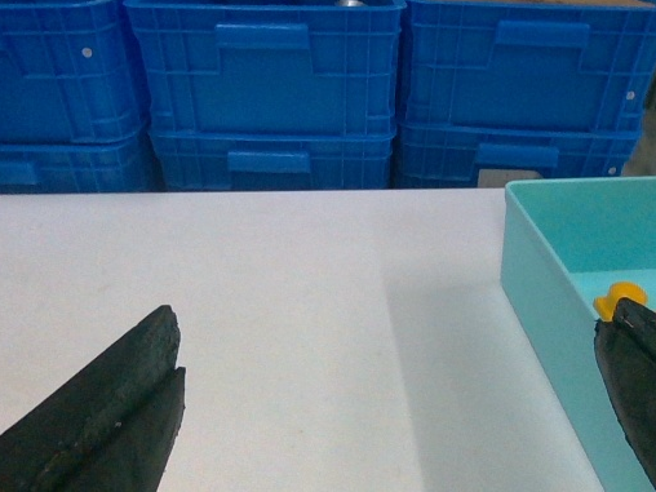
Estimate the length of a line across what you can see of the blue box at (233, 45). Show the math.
Physical size ≈ 29.1 cm
Edge pixels: (141, 43), (397, 49)
Apparent size = √((397 - 141)² + (49 - 43)²) = 256 px
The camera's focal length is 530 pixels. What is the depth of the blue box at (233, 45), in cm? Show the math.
Depth = focal length × physical size / apparent size = 530 × 29.1 / 256 = 60.2 cm
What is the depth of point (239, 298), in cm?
47.8
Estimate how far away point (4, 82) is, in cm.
57.8
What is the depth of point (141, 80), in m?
0.633
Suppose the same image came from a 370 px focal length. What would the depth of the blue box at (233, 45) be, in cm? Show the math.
Depth = focal length × physical size / apparent size = 370 × 29.1 / 256 = 42.1 cm
